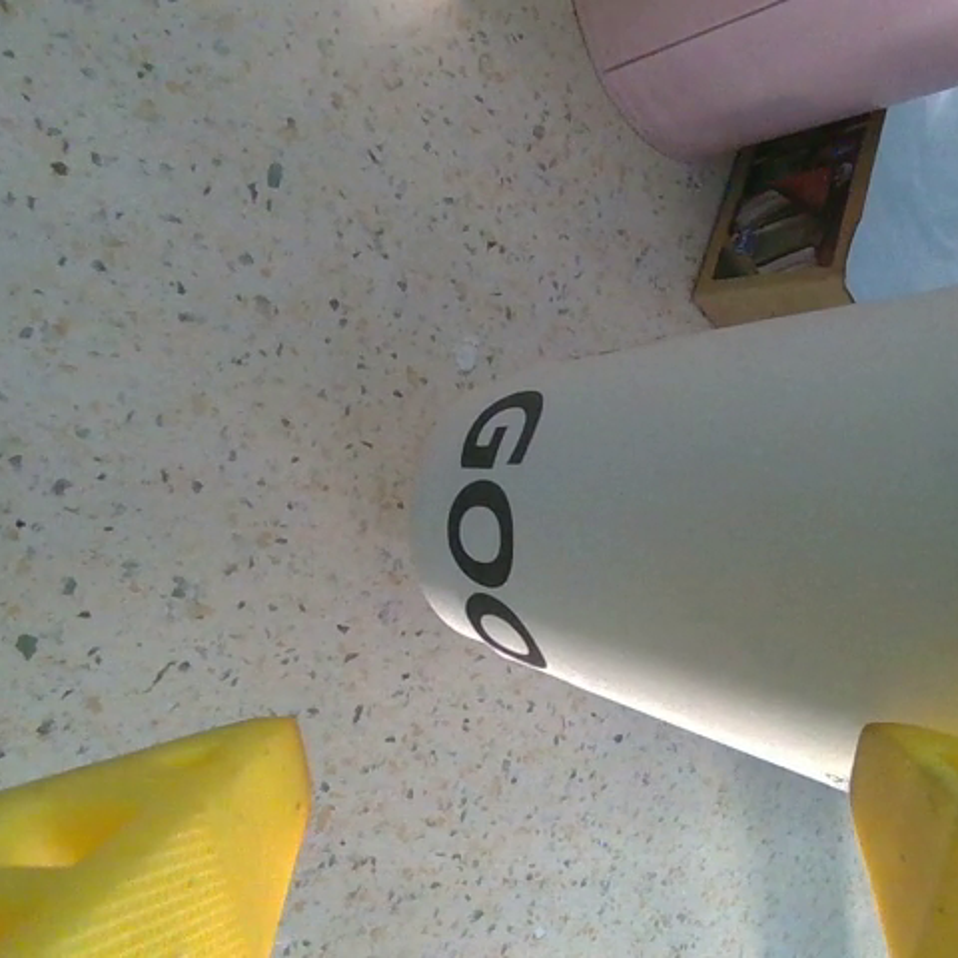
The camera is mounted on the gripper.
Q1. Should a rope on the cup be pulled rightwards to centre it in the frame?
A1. no

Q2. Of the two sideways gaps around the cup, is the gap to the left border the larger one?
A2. yes

